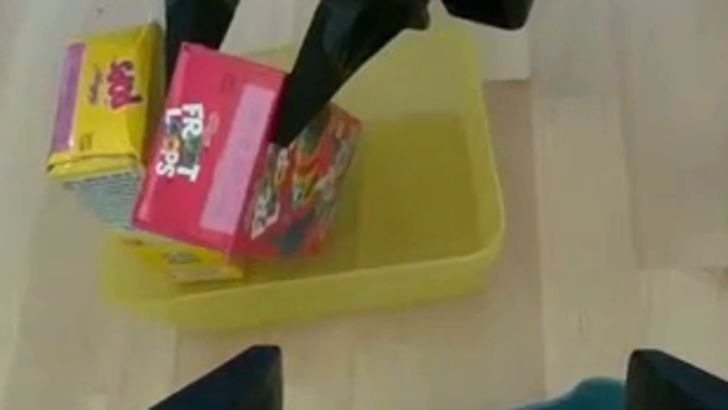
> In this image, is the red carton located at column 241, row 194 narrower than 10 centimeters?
Yes
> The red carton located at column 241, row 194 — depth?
The depth is 28 centimeters.
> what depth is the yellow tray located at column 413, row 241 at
It's 40 centimeters away.
